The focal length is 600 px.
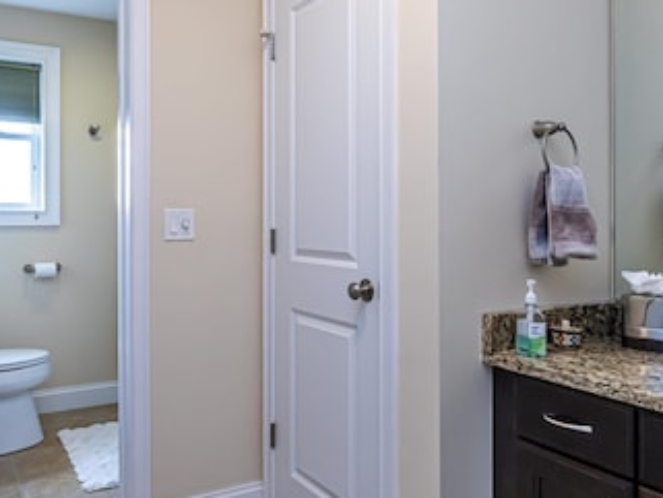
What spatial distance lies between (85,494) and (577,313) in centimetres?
202

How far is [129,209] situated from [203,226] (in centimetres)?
28

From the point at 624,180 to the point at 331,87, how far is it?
93cm

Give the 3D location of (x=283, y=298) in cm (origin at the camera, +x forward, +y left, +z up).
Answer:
(220, 18, -18)

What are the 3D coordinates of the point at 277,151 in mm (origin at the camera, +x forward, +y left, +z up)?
(2194, 205, 360)

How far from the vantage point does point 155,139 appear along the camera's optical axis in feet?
6.72

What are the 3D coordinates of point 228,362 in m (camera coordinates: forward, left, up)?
(2.26, 0.40, -0.43)

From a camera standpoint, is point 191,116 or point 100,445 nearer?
point 191,116

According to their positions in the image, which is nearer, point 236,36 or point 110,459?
point 236,36

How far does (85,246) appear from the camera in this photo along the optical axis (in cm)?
355

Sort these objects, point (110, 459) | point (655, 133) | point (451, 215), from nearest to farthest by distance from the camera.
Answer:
point (451, 215), point (655, 133), point (110, 459)

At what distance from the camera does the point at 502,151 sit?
66.0 inches

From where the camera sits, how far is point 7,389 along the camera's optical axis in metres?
2.85

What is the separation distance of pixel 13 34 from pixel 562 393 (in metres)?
3.38

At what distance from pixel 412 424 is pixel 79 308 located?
2.56 metres

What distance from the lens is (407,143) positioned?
164 cm

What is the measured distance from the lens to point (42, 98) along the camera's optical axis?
11.1 feet

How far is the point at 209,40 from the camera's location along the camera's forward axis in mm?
2152

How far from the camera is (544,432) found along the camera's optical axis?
5.09 feet

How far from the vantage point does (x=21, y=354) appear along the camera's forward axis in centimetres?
304

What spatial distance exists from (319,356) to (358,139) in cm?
73

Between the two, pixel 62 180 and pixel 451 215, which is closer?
pixel 451 215

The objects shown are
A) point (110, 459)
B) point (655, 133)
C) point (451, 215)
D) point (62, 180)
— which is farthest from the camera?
point (62, 180)
